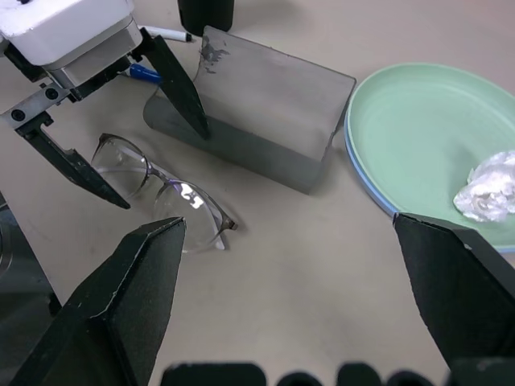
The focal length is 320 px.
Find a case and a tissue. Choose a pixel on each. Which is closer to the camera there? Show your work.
Case: at (266, 117), depth ≈ 25.3 cm
Tissue: at (487, 193), depth ≈ 21.5 cm
Compare the depths: 21.5 < 25.3
Answer: tissue
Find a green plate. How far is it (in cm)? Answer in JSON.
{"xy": [418, 137], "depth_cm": 27.4}
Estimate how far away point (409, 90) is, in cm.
28.7
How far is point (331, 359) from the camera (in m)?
0.19
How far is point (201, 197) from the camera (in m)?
0.22
